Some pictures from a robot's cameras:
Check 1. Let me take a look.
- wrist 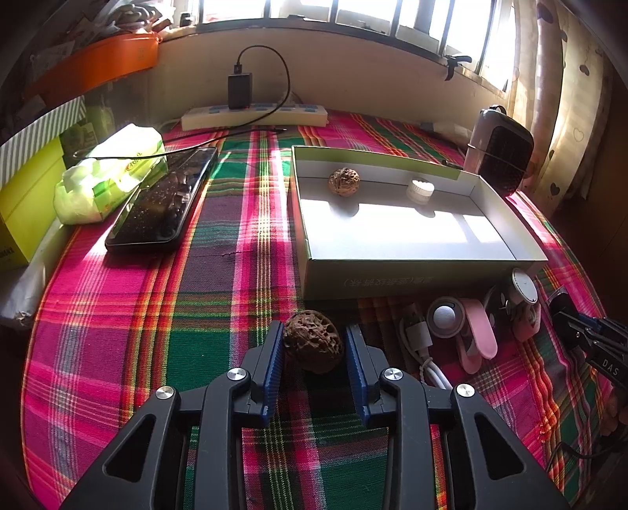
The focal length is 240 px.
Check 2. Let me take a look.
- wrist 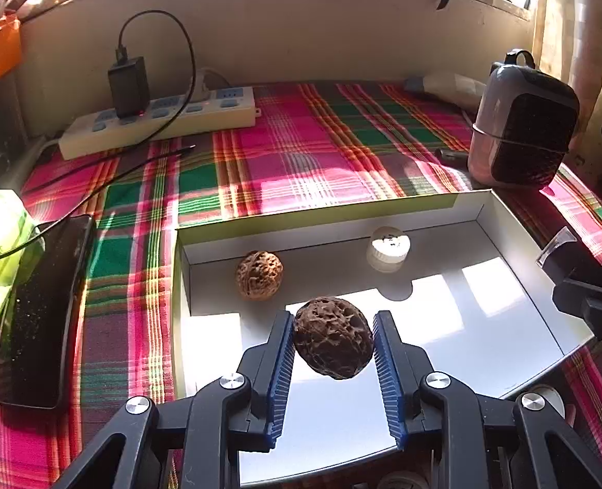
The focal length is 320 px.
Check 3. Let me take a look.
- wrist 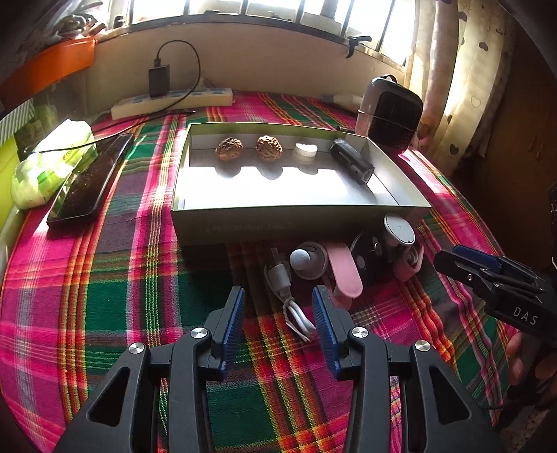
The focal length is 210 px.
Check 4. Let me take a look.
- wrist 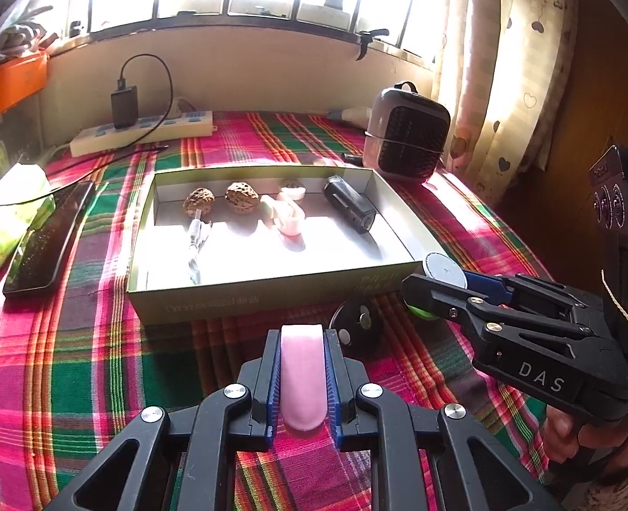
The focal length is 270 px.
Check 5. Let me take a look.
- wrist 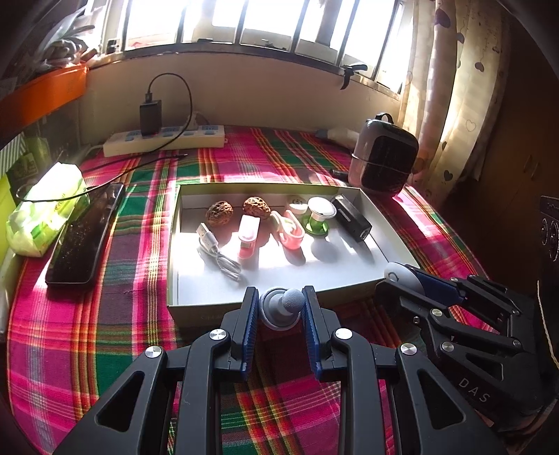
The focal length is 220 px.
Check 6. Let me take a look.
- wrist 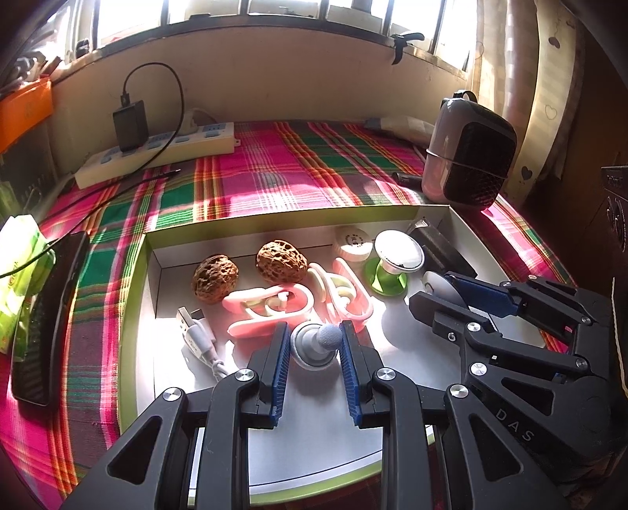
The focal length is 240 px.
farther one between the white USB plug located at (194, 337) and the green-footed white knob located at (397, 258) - The green-footed white knob.
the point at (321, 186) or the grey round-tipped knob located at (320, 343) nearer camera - The grey round-tipped knob located at (320, 343).
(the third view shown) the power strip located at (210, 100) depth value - 33 cm.
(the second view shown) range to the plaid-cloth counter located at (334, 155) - 31 cm.
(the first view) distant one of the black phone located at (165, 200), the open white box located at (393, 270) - The black phone.
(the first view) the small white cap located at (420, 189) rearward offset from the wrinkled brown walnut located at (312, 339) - 12 cm.
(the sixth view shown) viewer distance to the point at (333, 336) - 10 cm.
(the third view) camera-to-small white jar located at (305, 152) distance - 23 cm.
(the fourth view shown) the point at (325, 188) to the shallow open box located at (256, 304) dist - 16 cm.
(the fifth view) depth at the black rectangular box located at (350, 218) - 25 cm.
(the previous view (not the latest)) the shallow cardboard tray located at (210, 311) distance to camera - 13 cm.
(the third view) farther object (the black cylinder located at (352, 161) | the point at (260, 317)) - The black cylinder located at (352, 161).
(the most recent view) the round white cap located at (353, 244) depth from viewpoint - 16 cm.
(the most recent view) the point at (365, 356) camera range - 9 cm.
